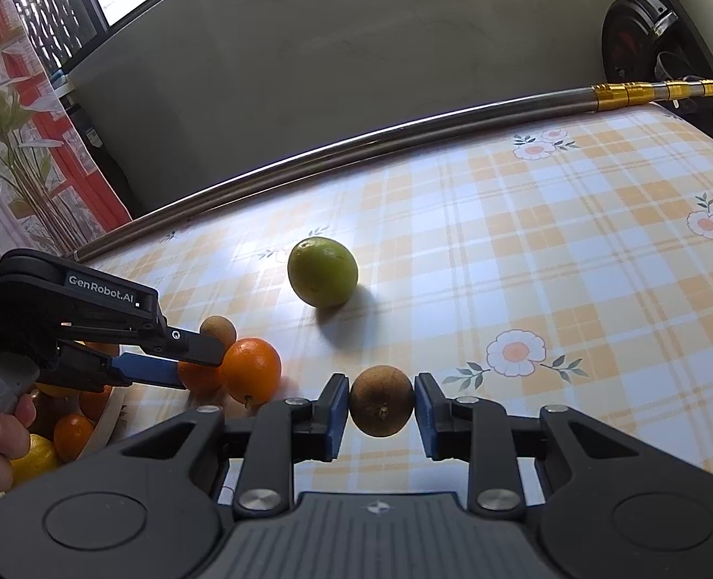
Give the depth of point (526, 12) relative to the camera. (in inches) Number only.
40.4
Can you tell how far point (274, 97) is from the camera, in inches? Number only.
53.2
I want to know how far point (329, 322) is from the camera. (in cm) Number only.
26.8
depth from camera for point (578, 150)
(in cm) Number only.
31.1
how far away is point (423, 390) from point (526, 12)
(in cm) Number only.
141.7
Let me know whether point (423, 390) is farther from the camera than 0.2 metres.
Nope.
